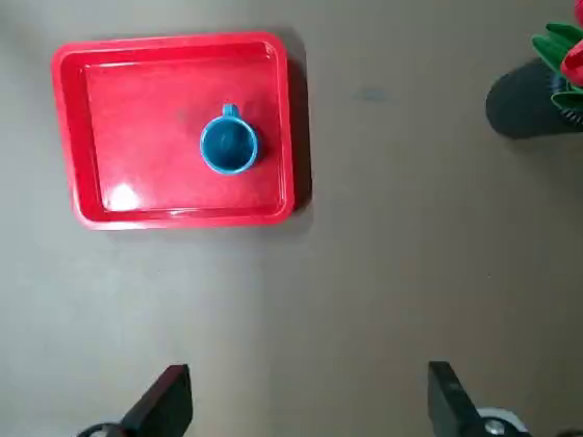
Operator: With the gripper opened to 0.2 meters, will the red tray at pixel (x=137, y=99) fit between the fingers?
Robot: no
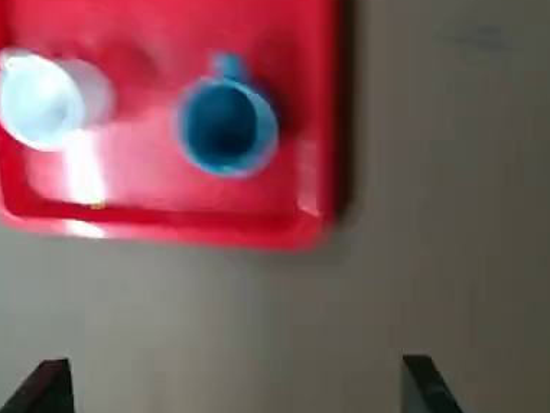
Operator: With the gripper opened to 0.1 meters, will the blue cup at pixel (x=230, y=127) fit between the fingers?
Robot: yes
